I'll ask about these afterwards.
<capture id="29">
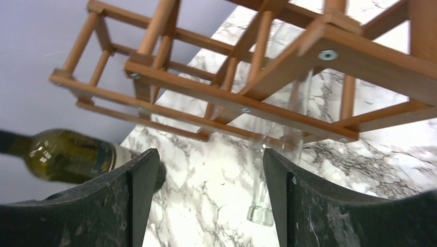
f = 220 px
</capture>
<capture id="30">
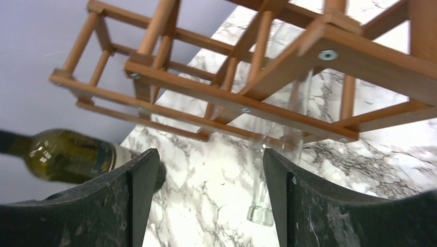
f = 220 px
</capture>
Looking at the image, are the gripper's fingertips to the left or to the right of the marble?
Left

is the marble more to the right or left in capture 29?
Right

